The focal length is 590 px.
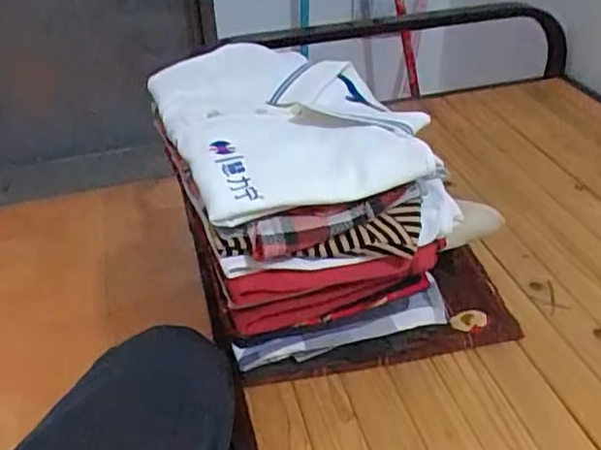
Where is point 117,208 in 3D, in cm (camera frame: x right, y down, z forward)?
(-46.6, -4.1, 151.5)

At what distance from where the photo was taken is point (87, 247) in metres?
1.390

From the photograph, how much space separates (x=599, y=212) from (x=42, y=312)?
41.58 inches

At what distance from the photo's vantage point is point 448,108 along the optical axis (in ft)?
3.285

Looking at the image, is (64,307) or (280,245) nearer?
(280,245)

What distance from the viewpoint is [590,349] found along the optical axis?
0.632m

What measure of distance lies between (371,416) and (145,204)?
40.62 inches

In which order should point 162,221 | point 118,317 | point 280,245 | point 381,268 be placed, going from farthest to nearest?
point 162,221
point 118,317
point 381,268
point 280,245

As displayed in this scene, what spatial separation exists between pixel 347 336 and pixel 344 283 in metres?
0.065

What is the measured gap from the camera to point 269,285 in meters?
0.524

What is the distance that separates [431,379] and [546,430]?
0.113 metres

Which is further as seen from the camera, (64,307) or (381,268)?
(64,307)

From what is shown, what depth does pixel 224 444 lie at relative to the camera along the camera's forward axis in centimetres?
53.4

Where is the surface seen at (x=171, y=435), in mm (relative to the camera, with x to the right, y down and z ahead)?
(-117, 191, 536)

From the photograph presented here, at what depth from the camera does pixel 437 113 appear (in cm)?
101.1

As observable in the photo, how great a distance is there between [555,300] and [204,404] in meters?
0.424

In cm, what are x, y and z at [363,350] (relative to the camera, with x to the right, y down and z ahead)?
(6.4, 12.6, 59.6)

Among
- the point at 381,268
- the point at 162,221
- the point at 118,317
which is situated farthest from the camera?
the point at 162,221

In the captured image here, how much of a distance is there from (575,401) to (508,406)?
0.211 feet

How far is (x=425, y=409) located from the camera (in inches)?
22.51

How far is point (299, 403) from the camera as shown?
579mm

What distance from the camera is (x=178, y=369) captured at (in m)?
0.546

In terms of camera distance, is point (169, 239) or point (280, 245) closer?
point (280, 245)
